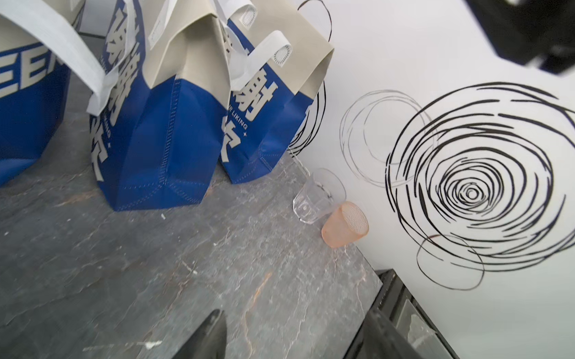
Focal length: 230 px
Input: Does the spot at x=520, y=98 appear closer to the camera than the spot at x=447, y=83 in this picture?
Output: Yes.
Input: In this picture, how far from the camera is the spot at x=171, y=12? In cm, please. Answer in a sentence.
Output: Its depth is about 19.7 centimeters.
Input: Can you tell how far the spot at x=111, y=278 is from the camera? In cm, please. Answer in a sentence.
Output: The camera is 26.5 centimeters from the spot at x=111, y=278.
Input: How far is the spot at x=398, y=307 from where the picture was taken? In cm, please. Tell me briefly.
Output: Estimated at 48.4 centimeters.
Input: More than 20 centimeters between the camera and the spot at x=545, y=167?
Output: Yes.
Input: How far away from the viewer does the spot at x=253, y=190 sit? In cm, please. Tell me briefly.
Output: About 46.0 centimeters from the camera.
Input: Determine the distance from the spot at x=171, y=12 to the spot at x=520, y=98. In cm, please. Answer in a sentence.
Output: I'd say 49.1 centimeters.
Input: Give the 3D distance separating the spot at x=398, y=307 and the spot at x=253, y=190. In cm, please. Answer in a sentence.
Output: That's roughly 39.2 centimeters.
